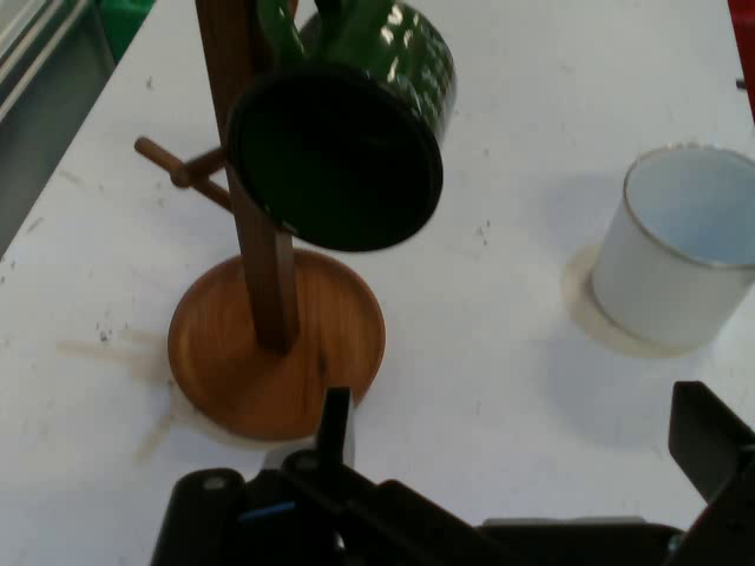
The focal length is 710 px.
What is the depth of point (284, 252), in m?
0.410
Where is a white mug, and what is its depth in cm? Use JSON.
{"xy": [675, 268], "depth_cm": 44.8}
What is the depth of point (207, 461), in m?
0.453
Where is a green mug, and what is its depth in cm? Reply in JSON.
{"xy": [334, 140], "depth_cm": 35.9}
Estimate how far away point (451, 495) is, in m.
0.444
